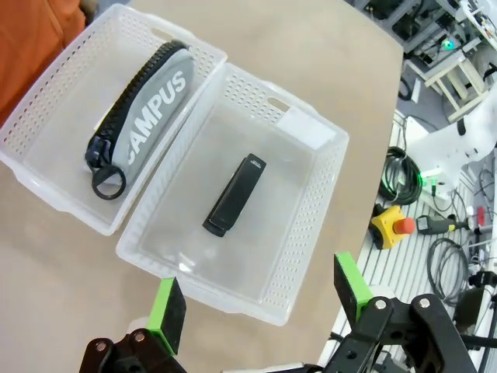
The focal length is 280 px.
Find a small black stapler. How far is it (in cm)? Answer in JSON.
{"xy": [234, 194], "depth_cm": 35.5}
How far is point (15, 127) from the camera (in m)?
0.28
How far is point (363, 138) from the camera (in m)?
0.51
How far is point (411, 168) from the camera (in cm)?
66.6
